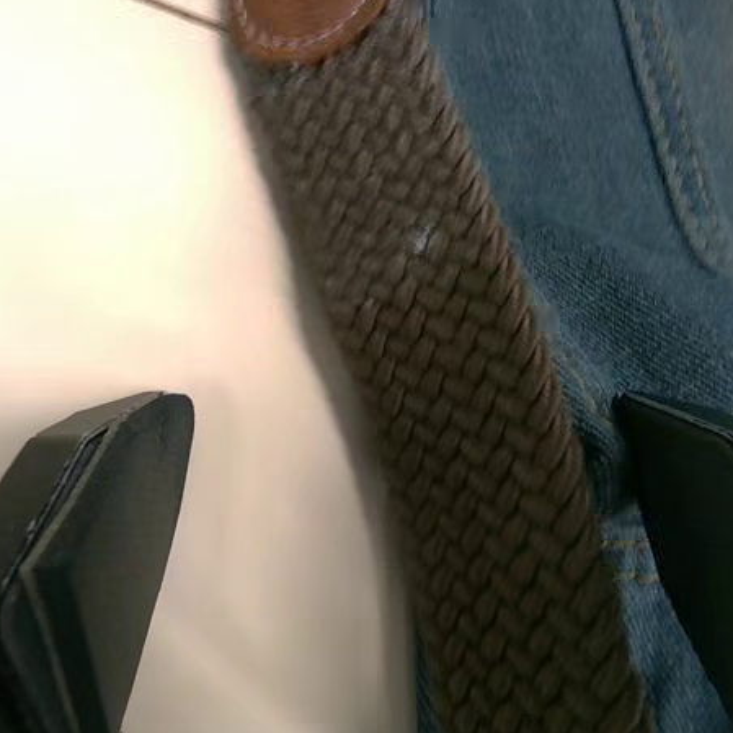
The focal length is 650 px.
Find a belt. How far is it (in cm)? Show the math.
Pixel: (459, 417)
Endpoints: (366, 406), (548, 350)
Size in pixels = sqrt((548 - 366)^2 + (406 - 350)^2) = 190 px
Physical size: about 2.8 cm
Distance = focal length * physical size / size in pixels = 650 * 2.8 / 190 = 9.6 cm
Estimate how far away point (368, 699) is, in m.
0.099
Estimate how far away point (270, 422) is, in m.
0.108
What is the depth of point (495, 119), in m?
0.127
